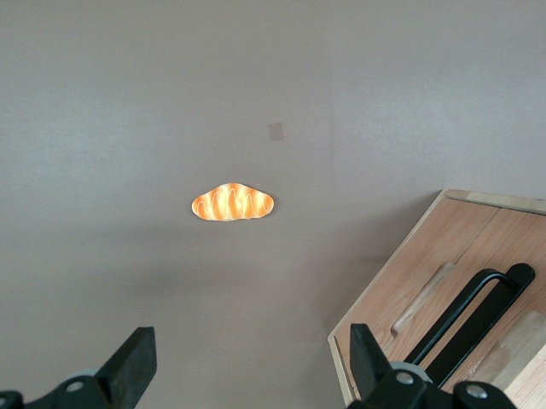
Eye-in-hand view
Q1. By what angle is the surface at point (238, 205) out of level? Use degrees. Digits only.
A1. 1

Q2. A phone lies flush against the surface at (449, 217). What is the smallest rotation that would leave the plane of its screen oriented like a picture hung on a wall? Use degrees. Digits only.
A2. 1

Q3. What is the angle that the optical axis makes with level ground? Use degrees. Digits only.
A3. 84

